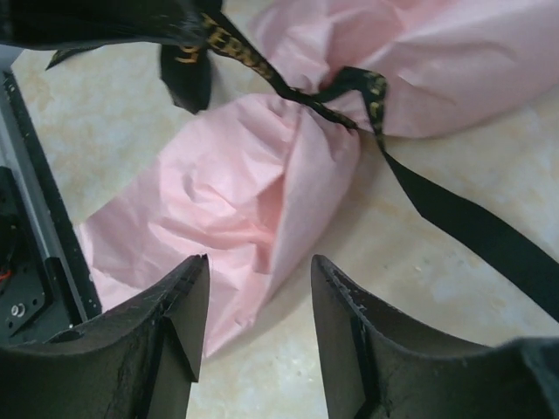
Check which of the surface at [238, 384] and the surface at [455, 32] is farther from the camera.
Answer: That would be the surface at [238, 384].
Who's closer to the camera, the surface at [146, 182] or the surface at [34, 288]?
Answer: Going with the surface at [146, 182].
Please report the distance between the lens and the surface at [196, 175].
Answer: Around 270 mm.
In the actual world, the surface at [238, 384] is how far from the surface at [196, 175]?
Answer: It comes to 158 mm.
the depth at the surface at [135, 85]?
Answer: It's about 392 mm away.
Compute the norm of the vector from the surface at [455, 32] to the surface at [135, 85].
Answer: Just about 319 mm.
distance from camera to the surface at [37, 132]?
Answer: Its depth is about 446 mm.
